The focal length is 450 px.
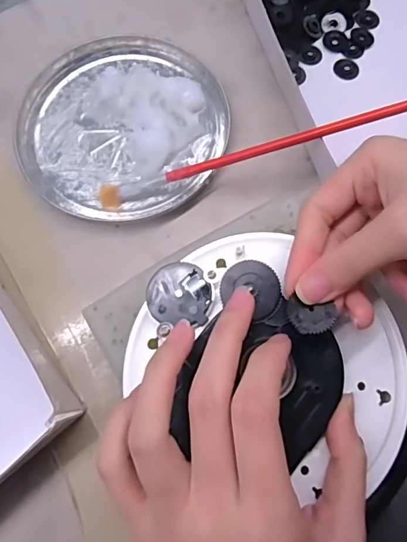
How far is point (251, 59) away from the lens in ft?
0.956

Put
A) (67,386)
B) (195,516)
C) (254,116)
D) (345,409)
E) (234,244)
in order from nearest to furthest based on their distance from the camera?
1. (195,516)
2. (345,409)
3. (234,244)
4. (67,386)
5. (254,116)

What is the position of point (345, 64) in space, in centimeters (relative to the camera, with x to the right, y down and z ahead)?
(9.7, -14.1, 28.5)

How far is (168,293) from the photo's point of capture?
8.35 inches

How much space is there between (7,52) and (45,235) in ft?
0.441

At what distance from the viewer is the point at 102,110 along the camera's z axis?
0.944ft

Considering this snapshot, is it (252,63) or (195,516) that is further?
(252,63)

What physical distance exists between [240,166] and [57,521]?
207mm

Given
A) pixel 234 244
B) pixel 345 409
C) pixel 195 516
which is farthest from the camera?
pixel 234 244

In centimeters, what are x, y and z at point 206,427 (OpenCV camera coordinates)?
(0.2, 5.1, 16.2)

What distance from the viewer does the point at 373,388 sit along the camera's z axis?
0.205m

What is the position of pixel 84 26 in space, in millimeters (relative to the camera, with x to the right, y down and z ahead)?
(-84, -173, 305)

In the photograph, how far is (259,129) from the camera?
0.909ft

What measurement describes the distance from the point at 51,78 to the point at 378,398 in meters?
0.268

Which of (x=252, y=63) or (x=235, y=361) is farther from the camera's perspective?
(x=252, y=63)

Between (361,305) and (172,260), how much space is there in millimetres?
89

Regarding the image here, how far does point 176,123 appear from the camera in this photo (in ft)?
0.919

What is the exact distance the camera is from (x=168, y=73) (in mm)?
292

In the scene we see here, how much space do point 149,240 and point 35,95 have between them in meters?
0.123

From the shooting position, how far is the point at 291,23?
289 mm

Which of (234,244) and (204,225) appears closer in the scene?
(234,244)

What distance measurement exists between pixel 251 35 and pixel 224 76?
39 millimetres

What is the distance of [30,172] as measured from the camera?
0.280m
